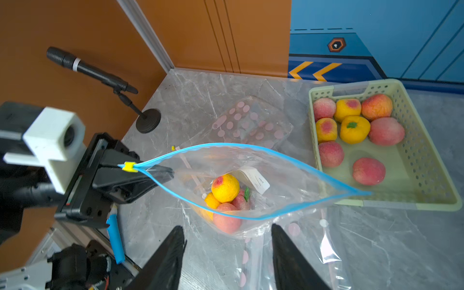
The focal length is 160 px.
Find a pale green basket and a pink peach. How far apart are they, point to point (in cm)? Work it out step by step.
Pale green basket: at (416, 186), depth ≈ 35.8 cm
Pink peach: at (331, 152), depth ≈ 39.2 cm
Gap in the image plane ≈ 18.0 cm
Depth gap = 39.2 - 35.8 = 3.4 cm
Total distance = √(gap in the image plane² + depth gap²) = √(18.0² + 3.4²) = 18.3 cm
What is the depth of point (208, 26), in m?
0.600
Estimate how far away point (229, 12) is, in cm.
53.0
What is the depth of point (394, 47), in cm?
43.0
